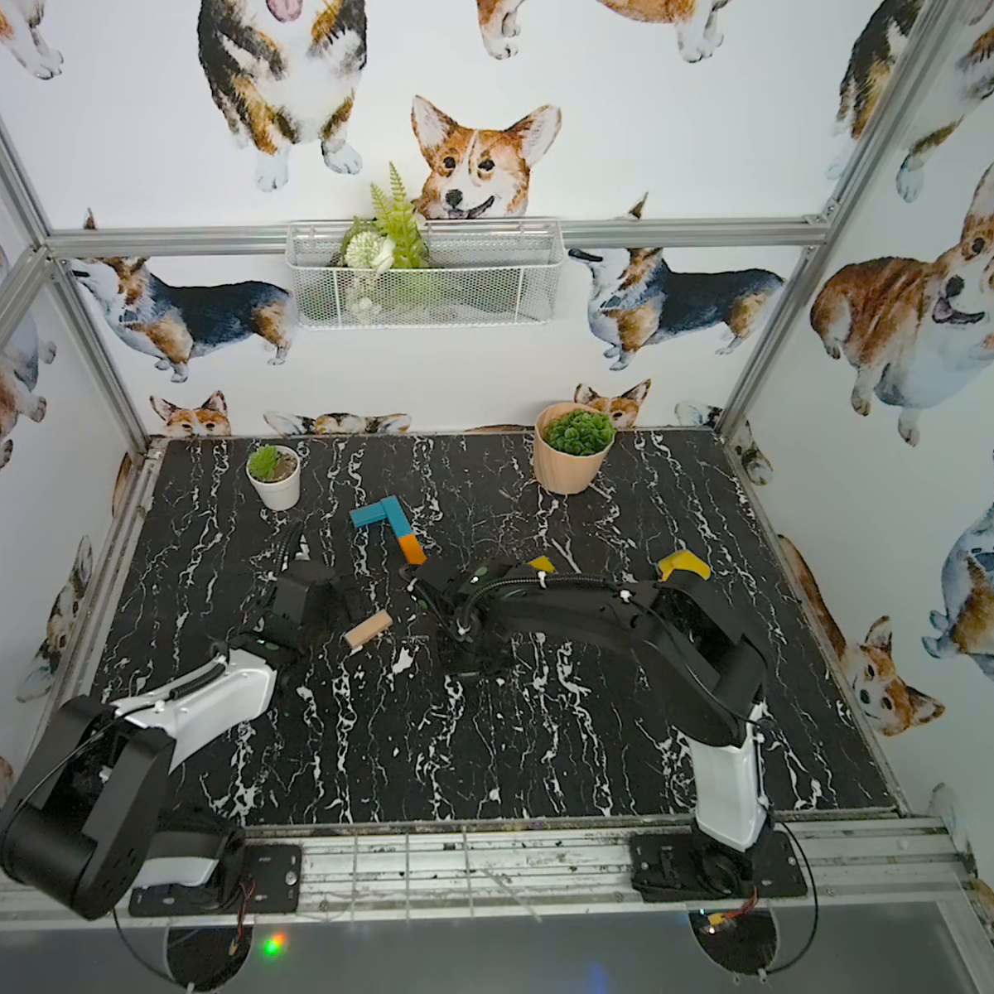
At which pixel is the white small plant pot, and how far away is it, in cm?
(275, 471), 106.9 cm
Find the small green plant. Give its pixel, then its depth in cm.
(263, 465), 106.0 cm
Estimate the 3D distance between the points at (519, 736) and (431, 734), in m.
0.122
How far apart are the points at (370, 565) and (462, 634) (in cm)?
37.0
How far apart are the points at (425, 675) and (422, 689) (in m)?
0.022
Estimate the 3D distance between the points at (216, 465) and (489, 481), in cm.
53.0
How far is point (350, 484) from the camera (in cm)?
116.9
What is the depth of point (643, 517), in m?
1.115
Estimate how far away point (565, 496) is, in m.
1.142
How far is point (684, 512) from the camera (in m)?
1.124
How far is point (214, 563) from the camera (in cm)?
105.9
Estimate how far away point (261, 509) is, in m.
1.125
